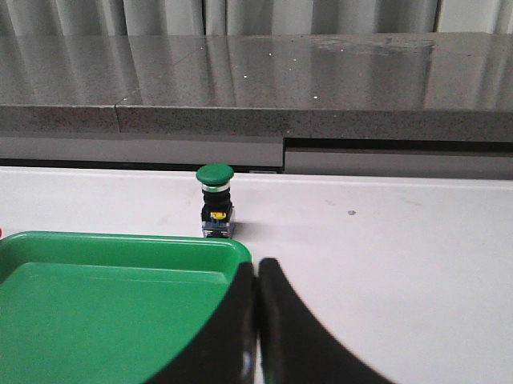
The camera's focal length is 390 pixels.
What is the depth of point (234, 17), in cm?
100.8
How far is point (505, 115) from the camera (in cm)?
46.8
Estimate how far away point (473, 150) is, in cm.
51.2
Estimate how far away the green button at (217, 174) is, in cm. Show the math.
Actual span: about 3.6 cm
Edges: (196, 174), (232, 174)
Apparent span = 232 - 196 = 36 px
Depth = focal length * actual span / apparent span = 390 * 3.6 / 36 = 39.0 cm
